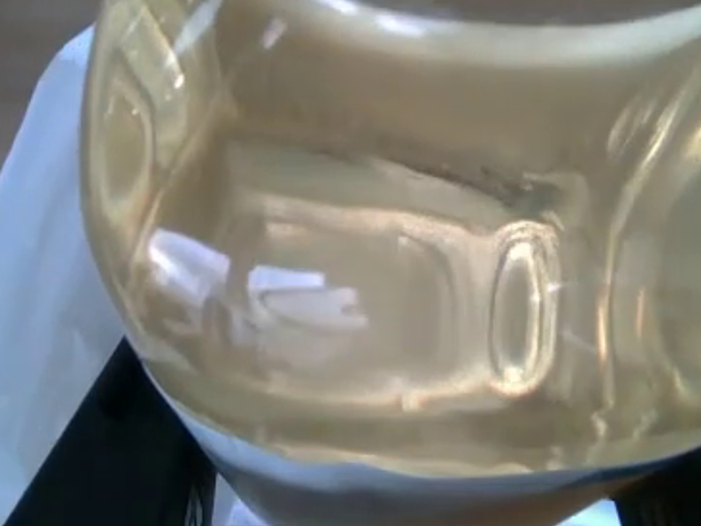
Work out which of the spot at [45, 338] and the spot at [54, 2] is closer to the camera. the spot at [45, 338]
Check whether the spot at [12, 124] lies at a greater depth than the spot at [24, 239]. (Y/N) Y
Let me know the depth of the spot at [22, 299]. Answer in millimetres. approx. 333 millimeters
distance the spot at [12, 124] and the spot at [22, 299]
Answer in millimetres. approx. 291 millimeters
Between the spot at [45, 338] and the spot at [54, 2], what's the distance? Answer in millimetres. approx. 427 millimeters
